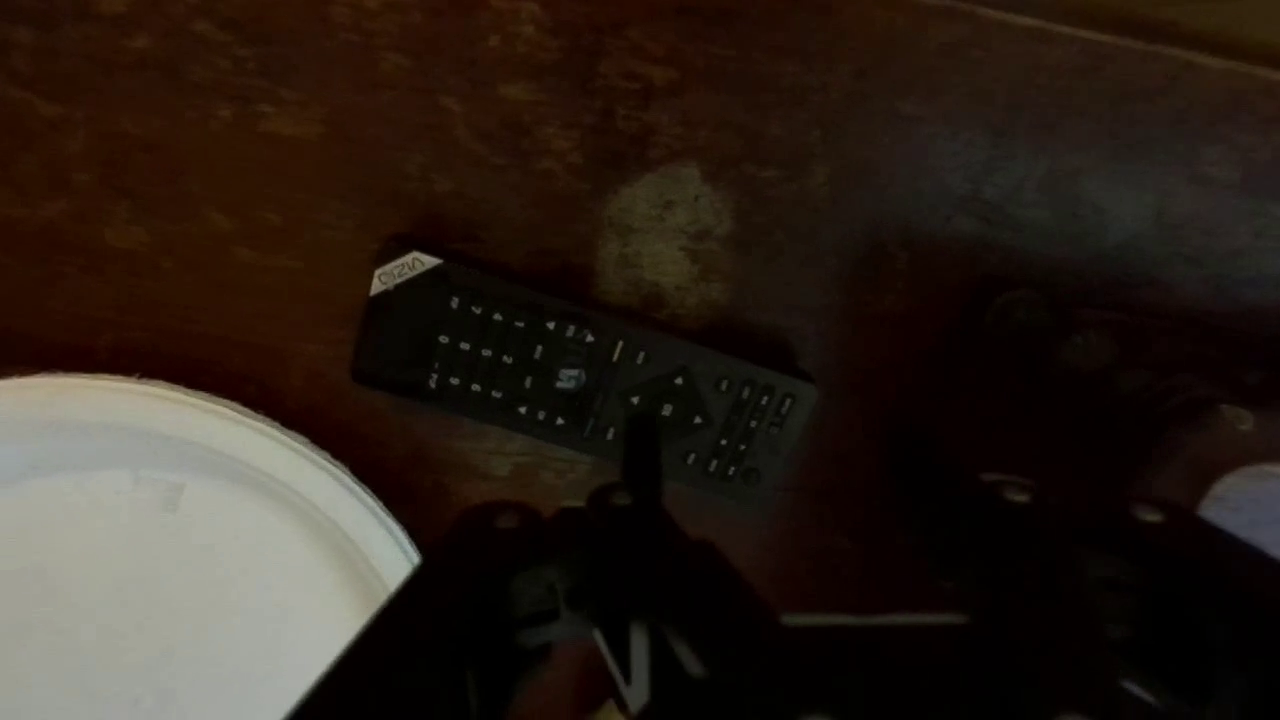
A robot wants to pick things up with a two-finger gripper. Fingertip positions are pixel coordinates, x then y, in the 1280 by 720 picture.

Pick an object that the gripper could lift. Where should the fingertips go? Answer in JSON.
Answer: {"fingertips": [[519, 440], [644, 267]]}

